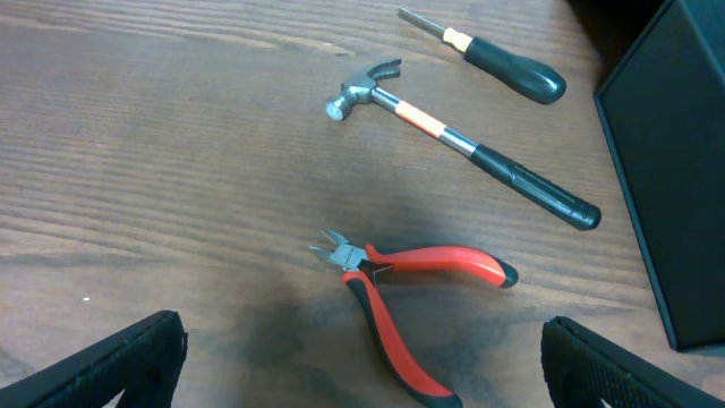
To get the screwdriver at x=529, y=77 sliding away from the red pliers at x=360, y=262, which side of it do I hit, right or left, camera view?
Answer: left
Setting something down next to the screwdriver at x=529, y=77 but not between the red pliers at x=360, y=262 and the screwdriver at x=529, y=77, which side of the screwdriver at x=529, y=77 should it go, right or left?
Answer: right
